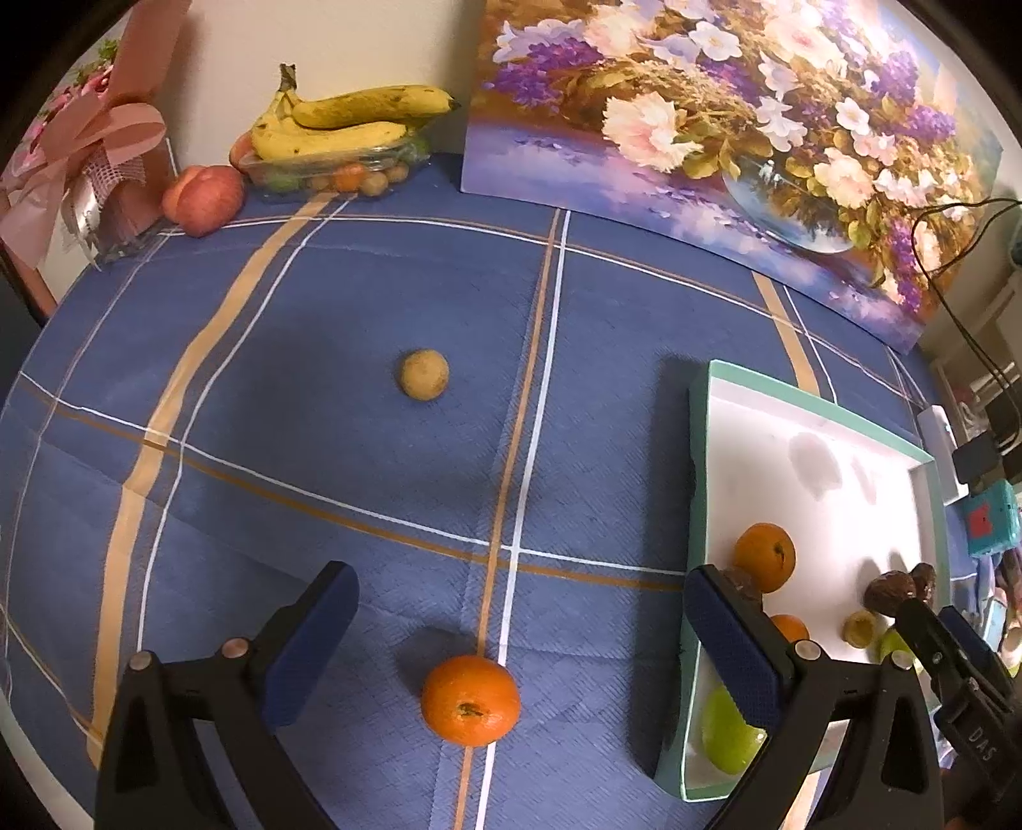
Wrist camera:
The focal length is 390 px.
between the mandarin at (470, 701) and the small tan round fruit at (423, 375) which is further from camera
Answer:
small tan round fruit
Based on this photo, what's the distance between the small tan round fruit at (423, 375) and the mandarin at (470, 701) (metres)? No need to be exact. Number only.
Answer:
0.15
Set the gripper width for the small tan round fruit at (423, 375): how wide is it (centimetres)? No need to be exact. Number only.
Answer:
3
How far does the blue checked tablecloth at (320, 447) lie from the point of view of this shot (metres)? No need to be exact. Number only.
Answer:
0.18
